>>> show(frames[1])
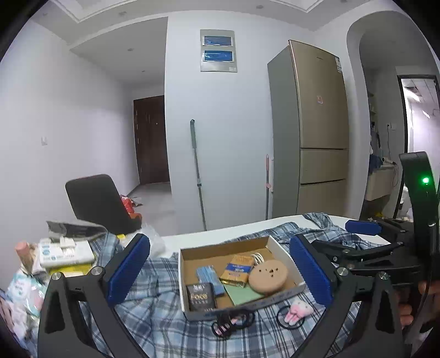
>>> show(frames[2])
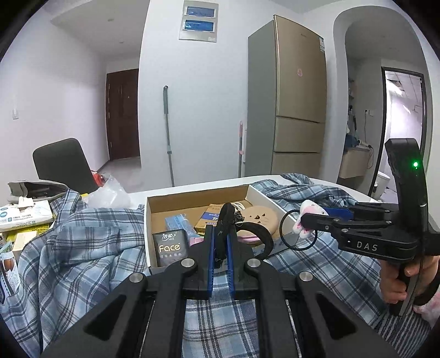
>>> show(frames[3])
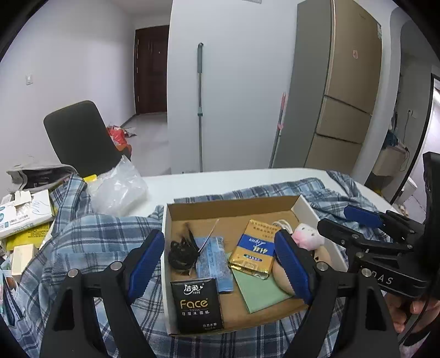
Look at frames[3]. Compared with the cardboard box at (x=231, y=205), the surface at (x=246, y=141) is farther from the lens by 1.08 meters.
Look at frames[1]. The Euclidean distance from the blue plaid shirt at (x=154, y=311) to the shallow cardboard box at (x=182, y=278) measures 0.09 meters.
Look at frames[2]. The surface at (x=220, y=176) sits 1.56 meters from the camera.
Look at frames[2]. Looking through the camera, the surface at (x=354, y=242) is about 0.10 meters away.
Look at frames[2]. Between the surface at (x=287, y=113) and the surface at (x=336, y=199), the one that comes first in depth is the surface at (x=336, y=199).
